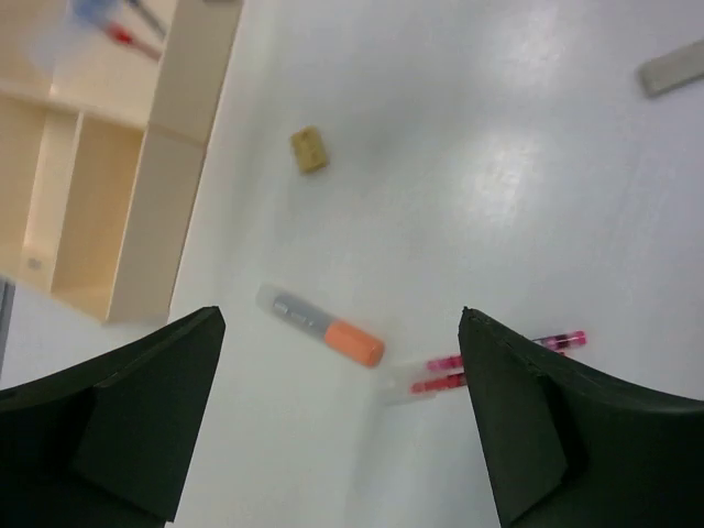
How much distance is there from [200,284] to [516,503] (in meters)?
0.359

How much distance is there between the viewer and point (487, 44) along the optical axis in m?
0.312

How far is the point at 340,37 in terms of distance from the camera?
1.152 ft

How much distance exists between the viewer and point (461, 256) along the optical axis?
1.053 ft

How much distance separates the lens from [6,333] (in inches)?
19.72

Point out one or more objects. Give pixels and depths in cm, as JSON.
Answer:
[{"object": "tray", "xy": [176, 121], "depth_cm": 35.2}, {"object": "tan block", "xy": [309, 149], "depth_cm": 35.0}, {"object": "orange marker", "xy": [325, 328], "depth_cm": 35.8}]

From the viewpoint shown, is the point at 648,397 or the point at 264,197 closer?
the point at 648,397

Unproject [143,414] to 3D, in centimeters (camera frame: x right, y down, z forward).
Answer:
(-4.8, 3.3, 9.6)

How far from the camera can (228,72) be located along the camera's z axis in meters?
0.389

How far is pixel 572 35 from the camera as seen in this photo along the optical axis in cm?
29.2

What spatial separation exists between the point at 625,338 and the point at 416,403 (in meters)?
0.153

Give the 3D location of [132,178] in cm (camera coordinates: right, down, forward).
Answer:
(-21.6, -8.3, 41.4)

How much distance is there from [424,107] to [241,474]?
35.6 cm

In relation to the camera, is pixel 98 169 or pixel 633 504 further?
pixel 98 169

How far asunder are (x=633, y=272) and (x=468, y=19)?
21.4cm

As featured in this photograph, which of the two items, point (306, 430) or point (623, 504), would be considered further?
point (306, 430)

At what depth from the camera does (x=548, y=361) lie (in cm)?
9.5

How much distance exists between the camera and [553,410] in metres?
0.077
